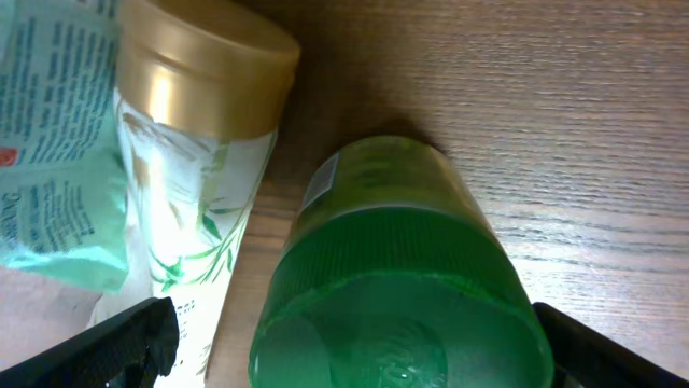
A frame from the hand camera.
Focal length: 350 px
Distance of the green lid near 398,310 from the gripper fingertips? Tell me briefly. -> My estimate: 1.2 inches.
